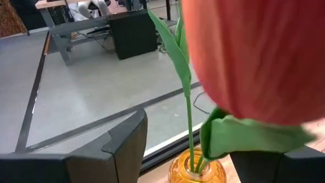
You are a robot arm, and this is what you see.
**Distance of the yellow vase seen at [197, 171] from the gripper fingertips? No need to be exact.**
Distance is 13 cm.

